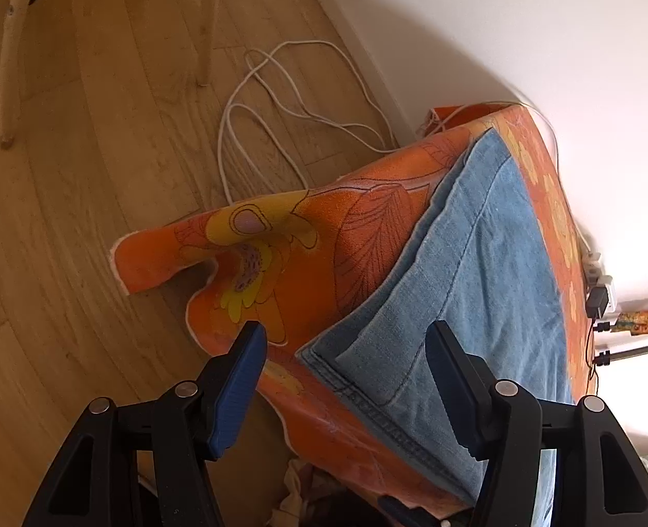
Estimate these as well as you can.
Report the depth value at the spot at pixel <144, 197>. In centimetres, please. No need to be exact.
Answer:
37 cm
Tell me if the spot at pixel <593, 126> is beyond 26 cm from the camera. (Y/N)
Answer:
Y
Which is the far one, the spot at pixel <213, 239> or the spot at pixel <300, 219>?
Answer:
The spot at pixel <213, 239>
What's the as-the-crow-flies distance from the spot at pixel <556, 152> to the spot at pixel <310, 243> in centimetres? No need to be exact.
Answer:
62 cm
